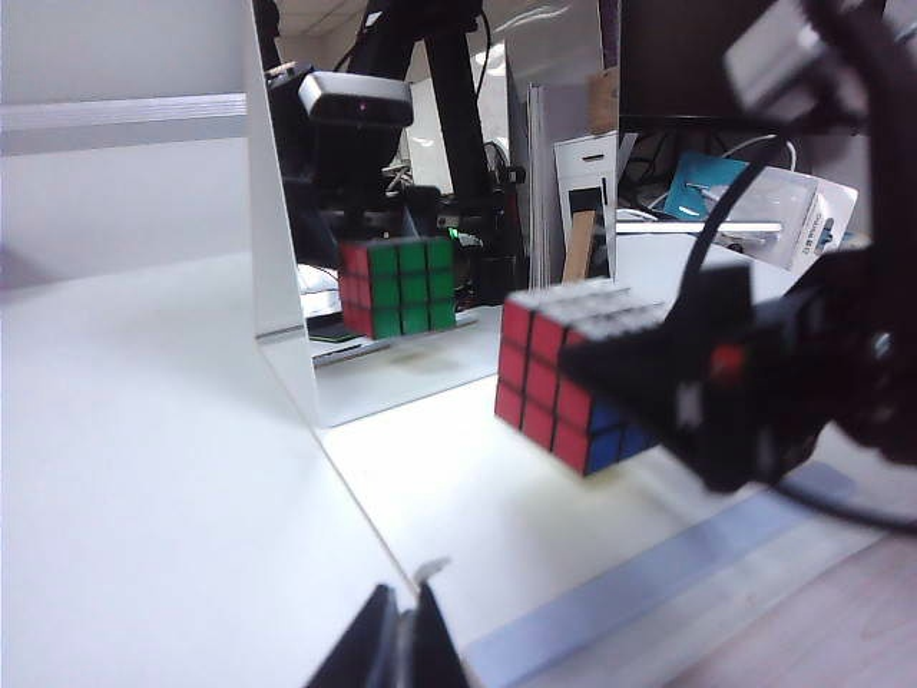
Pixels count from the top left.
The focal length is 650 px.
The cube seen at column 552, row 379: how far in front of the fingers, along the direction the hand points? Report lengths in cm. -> 15.4 cm from the fingertips.
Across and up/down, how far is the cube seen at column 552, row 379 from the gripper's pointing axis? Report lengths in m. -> The gripper should go 0.040 m to the right and 0.057 m down.
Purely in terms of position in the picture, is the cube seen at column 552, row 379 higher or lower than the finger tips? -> In the picture, the cube seen at column 552, row 379 appears higher than the finger tips.
